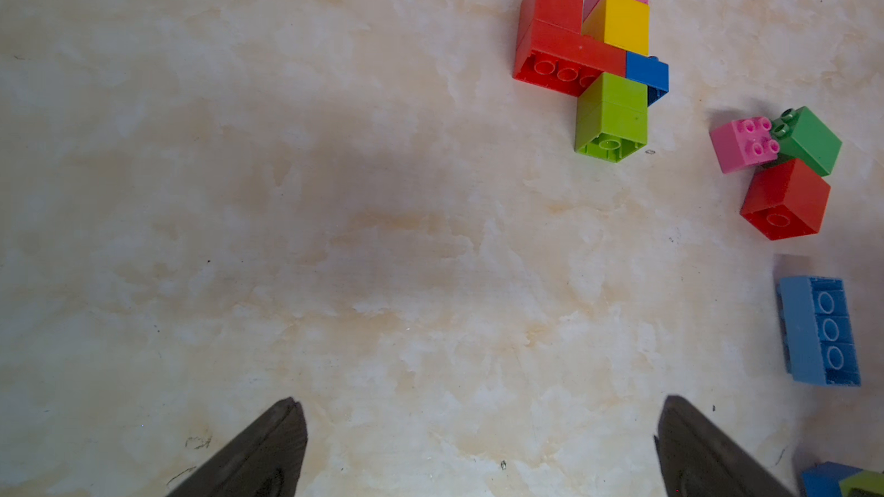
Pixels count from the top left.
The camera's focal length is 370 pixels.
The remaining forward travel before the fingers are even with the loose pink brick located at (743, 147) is 0.190 metres.
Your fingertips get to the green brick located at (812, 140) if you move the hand 0.238 metres to the right, 0.011 metres up and 0.193 metres forward.
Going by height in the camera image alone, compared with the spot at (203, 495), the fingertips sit higher.
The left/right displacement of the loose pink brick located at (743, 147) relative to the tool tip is 0.187 metres to the right.
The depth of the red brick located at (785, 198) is 0.245 metres.
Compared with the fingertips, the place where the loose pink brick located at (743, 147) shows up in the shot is higher.
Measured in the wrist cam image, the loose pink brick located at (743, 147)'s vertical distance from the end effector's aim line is 0.008 metres up.
